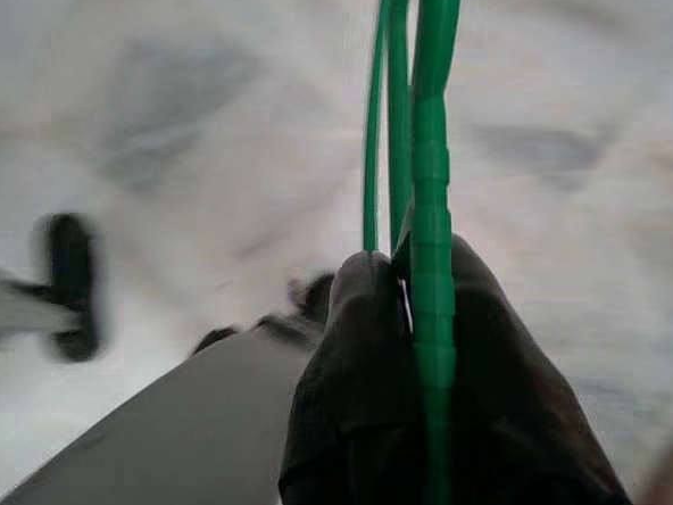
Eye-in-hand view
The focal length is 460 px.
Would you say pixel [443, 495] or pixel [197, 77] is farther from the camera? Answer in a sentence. It's pixel [197, 77].
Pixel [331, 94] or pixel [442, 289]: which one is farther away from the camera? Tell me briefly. Probably pixel [331, 94].
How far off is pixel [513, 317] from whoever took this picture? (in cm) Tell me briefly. Roughly 6.4 centimeters.
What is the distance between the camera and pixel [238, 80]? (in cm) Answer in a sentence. It's about 59.0 centimeters away.
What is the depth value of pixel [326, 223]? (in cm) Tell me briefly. 61.0 centimeters.
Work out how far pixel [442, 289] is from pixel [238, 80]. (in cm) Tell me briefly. Around 59.0 centimeters, point to point.
